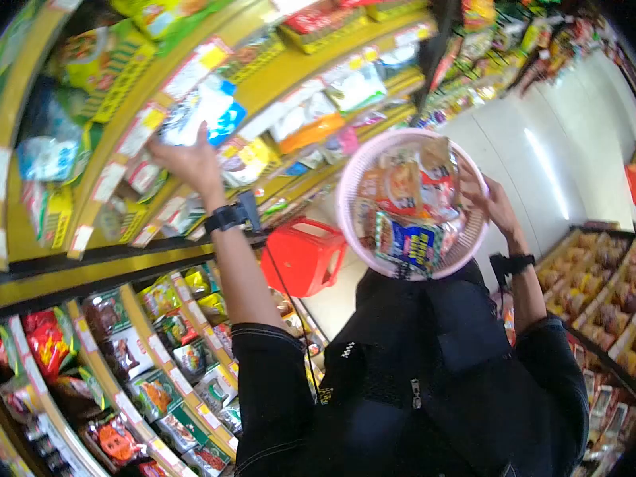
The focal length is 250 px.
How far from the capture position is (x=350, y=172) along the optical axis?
50.7cm

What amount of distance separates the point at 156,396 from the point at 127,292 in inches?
12.74

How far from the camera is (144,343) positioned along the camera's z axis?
0.523 meters

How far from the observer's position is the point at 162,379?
49.4 centimetres

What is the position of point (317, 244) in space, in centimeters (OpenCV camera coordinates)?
(-0.4, 2.7, 102.9)

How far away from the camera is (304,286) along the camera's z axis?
41.68 inches

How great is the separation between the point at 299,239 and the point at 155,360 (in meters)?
0.725

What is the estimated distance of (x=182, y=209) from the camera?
2.124 ft

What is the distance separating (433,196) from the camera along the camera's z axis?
1.432 ft

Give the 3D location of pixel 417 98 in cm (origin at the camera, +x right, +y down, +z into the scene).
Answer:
(33.4, -47.0, 67.5)

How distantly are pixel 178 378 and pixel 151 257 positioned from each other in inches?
23.02

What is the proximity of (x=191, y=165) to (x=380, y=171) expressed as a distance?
38.1 centimetres

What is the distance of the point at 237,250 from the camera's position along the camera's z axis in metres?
0.358

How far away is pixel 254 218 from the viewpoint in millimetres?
407

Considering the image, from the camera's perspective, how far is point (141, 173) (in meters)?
0.399

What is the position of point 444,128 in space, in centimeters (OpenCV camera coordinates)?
(70.7, -61.6, 113.4)
